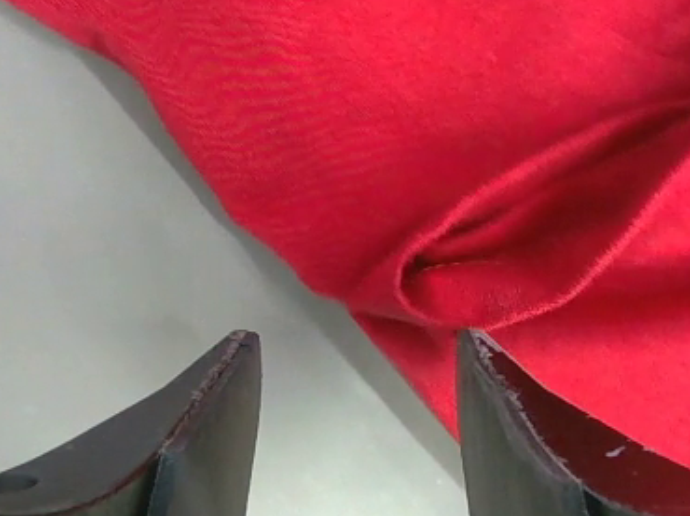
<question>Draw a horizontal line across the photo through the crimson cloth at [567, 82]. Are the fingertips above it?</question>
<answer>No.</answer>
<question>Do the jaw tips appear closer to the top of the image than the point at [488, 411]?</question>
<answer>Yes.</answer>
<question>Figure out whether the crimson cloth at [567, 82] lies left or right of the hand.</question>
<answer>From what I can see, right.</answer>
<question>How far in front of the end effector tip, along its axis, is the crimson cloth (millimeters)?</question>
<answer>Looks like 55 mm.</answer>
